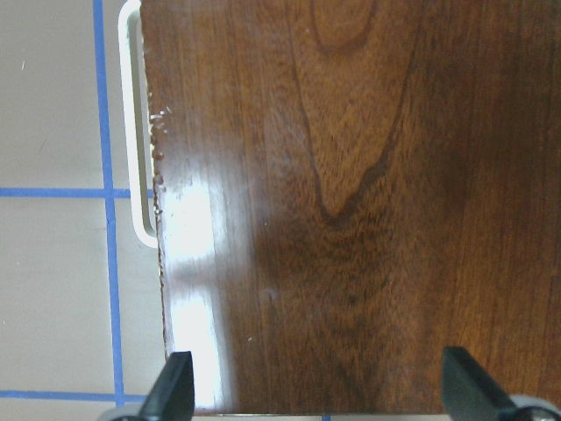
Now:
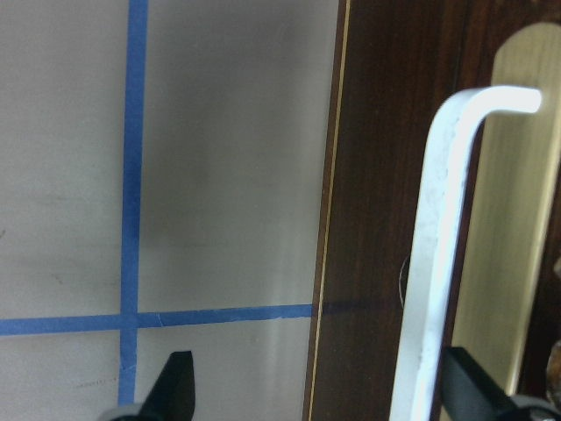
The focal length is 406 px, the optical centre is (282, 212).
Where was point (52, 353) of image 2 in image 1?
[71, 209]
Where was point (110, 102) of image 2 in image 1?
[89, 67]
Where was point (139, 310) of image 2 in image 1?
[114, 187]
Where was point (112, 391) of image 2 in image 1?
[103, 236]
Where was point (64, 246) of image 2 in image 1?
[73, 148]
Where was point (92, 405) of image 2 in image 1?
[93, 243]
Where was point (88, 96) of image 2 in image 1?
[79, 65]
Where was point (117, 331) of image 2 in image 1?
[103, 199]
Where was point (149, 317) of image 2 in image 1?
[119, 191]
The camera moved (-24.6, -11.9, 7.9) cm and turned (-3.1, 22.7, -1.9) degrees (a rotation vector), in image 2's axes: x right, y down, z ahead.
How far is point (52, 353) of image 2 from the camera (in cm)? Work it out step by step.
Match in image 1: (71, 209)
Lens distortion: small
With the camera's turn undone = (71, 209) rotated by (3.1, -22.7, 1.9) degrees = (-205, 168)
Parallax in x = -205 - 52 = -257 px
Pixels from centre = -205 - 282 = -487 px
Depth = (focal length * move right - pixels from centre * move ahead) / parallax = (406 * (-24.6) - (-487) * 7.9) / (-257) = (-9987.6 - (-3847.3)) / (-257) = -6140.3 / (-257) = 23.9 cm
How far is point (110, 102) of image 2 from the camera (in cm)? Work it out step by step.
Match in image 1: (89, 67)
Lens distortion: small
With the camera's turn undone = (89, 67) rotated by (3.1, -22.7, 1.9) degrees = (-173, -28)
Parallax in x = -173 - 110 = -283 px
Pixels from centre = -173 - 282 = -455 px
Depth = (focal length * move right - pixels from centre * move ahead) / parallax = (406 * (-24.6) - (-455) * 7.9) / (-283) = (-9987.6 - (-3594.5)) / (-283) = -6393.1 / (-283) = 22.6 cm
